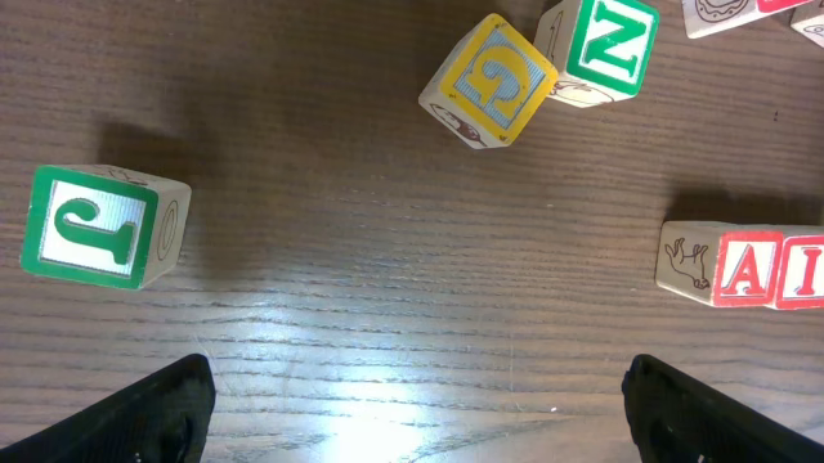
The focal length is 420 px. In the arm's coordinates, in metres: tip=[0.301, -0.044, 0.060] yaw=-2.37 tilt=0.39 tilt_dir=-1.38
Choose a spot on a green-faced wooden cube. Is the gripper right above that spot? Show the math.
Green-faced wooden cube: pixel (596, 32)
Spot straight below the gripper: (371, 293)
Offset right in the image: about 0.068 m
Offset up in the image: about 0.093 m
Image right, in the arm's axes = (cos(yaw), sin(yaw)) = (cos(-2.37), sin(-2.37)) = (-0.717, -0.697)
Image up, in the arm's axes = (-sin(yaw), cos(yaw)) = (0.697, -0.717)
Move = offset right * image right + offset up * image up = 0.068 * (-0.717, -0.697) + 0.093 * (0.697, -0.717) = (0.016, -0.114) m
Goal = tip + move = (0.301, -0.044) + (0.016, -0.114) = (0.317, -0.158) m
Distance to move = sqrt(0.016^2 + (-0.114)^2) = 0.115 m
Lined up (within 0.02 m)? 0.115 >= 0.02, so no
